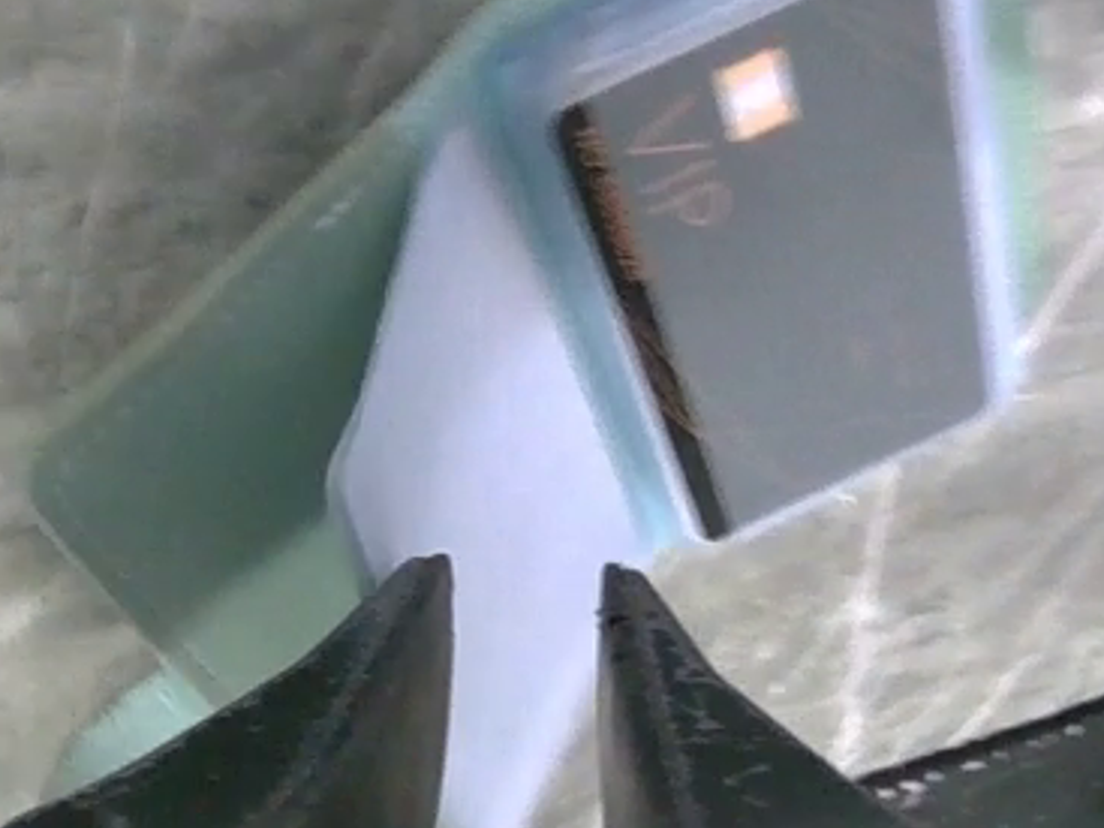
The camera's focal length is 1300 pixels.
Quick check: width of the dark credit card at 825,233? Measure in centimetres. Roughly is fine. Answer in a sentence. To grasp the dark credit card at 825,233, the gripper must open about 5 centimetres.
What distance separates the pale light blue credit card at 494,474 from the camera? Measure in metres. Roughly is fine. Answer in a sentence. In camera coordinates, the pale light blue credit card at 494,474 has a depth of 0.18 metres.
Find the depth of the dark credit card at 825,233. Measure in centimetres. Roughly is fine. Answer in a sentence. From the lens, the dark credit card at 825,233 is about 18 centimetres away.
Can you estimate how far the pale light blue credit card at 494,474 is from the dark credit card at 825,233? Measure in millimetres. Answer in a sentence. As the crow flies, the dark credit card at 825,233 to the pale light blue credit card at 494,474 is 57 millimetres.
